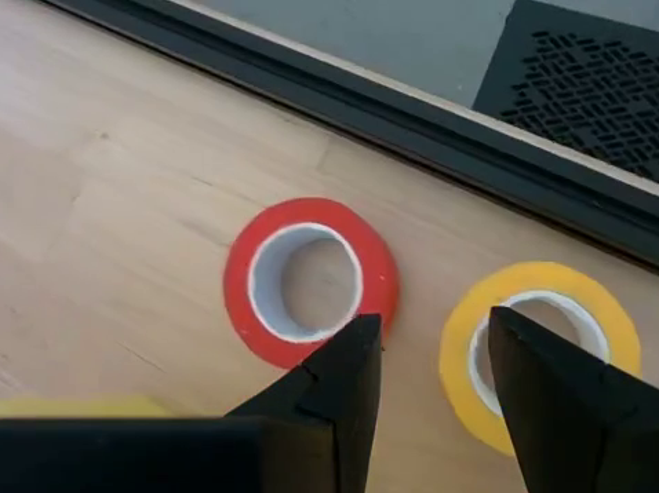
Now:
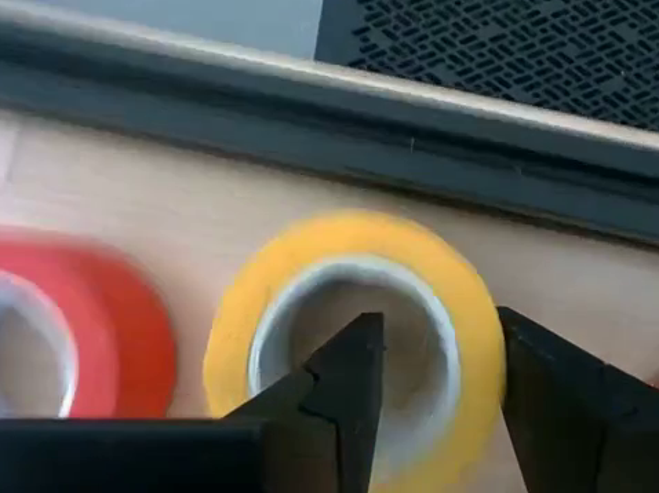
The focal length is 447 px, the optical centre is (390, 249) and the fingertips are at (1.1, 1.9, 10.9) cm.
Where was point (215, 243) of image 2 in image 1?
[443, 243]
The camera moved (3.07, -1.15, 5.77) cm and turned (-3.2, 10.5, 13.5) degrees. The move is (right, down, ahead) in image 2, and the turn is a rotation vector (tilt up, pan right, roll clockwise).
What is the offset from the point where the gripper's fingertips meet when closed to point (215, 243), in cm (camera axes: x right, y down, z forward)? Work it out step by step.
In image 1: (443, 243)
Lens distortion: small
With the camera's turn undone = (443, 243) rotated by (3.2, -10.5, -13.5) degrees = (356, 216)
Disparity in x = 356 - 215 = 141 px
Pixels from centre = 356 - 390 = -34 px
Depth = (focal length * move right - pixels from centre * move ahead) / disparity = (447 * 3.07 - (-34) * 5.77) / 141 = (1372.29 - (-196.18)) / 141 = 1568.47 / 141 = 11.1 cm
Right of the camera = (x - centre x) * depth / focal length = (215 - 390) * 11.1 / 447 = -4.3 cm
Down from the camera = (y - centre y) * depth / focal length = (243 - 249) * 11.1 / 447 = -0.1 cm
Offset = (right, down, depth) - fingertips = (-4.3, -0.1, 11.1) - (1.1, 1.9, 10.9) = (-5.4, -2.0, 0.2) cm
Is that point where the fingertips would close? no
